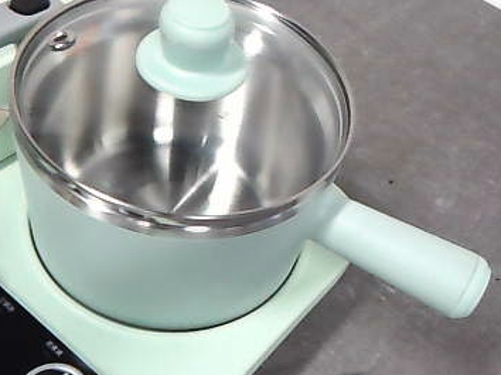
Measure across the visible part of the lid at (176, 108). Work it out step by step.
Actual size ≈ 15.0 cm
Opposite edges: (13, 103), (348, 115)
Apparent size = sqrt((348 - 13)^2 + (115 - 103)^2) = 335 px
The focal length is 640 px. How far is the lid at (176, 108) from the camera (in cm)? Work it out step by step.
Depth = focal length * actual size / apparent size = 640 * 15.0 / 335 = 28.7 cm
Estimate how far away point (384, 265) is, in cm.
29.2
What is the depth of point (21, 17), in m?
0.336
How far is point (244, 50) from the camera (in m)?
0.302
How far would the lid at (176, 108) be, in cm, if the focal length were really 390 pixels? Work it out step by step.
Depth = focal length * actual size / apparent size = 390 * 15.0 / 335 = 17.5 cm
